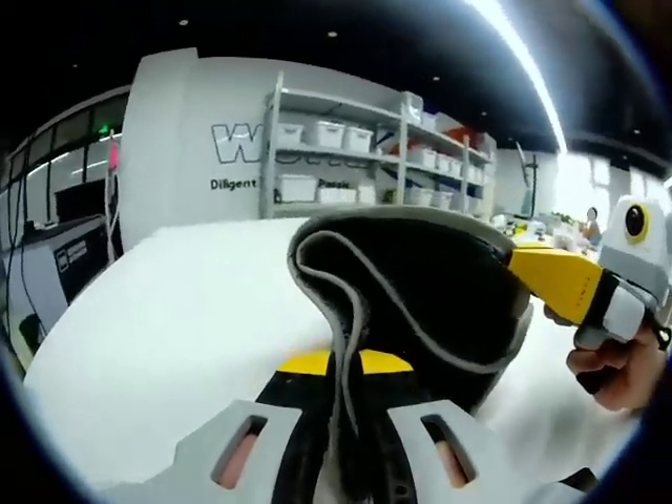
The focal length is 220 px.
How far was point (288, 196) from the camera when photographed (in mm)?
2212

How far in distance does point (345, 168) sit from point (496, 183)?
4.312 metres

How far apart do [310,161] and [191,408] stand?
278.9 centimetres

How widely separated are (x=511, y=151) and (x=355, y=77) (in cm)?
436.3

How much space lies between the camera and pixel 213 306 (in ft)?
0.788

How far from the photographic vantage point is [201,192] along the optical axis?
6.709 ft

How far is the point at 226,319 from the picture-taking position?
0.218 m

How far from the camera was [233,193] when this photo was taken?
2.248m

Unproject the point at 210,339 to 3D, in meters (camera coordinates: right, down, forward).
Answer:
(-0.128, 0.087, 0.182)

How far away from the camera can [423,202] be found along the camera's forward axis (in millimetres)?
3020

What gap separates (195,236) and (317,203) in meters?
1.855

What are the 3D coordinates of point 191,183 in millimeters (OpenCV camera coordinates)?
(-1607, -737, 1958)

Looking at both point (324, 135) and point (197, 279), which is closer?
point (197, 279)

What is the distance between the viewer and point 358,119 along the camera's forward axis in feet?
8.198

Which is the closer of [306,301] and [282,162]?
[306,301]

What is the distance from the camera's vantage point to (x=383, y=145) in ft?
9.690

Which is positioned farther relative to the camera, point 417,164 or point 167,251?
point 417,164
